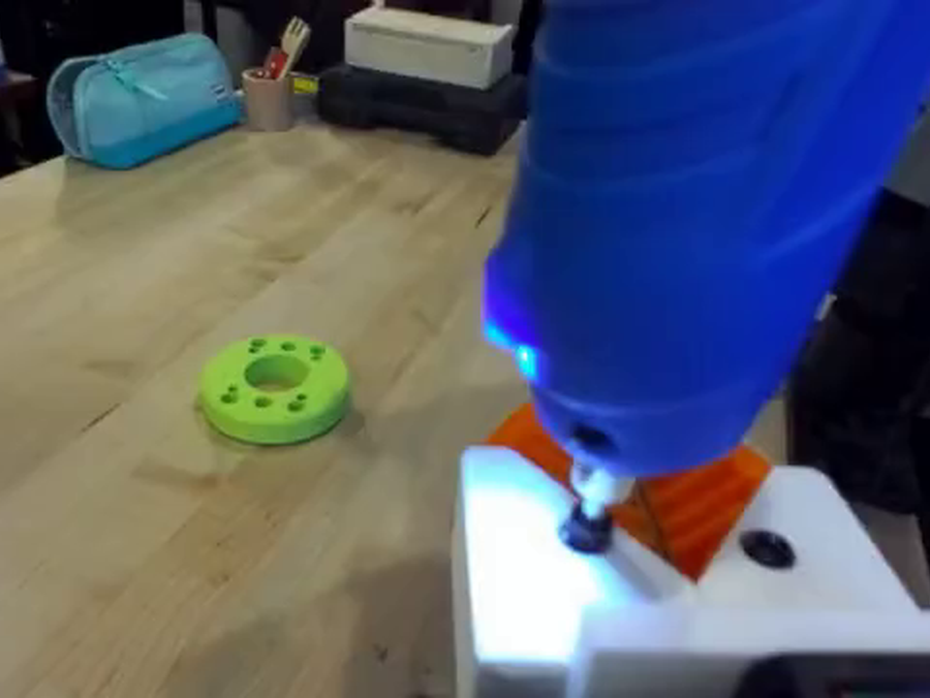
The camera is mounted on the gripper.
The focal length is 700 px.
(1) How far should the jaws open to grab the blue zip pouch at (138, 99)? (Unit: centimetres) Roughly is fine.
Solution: 11 cm
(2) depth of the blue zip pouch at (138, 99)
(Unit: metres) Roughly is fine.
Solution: 0.72 m
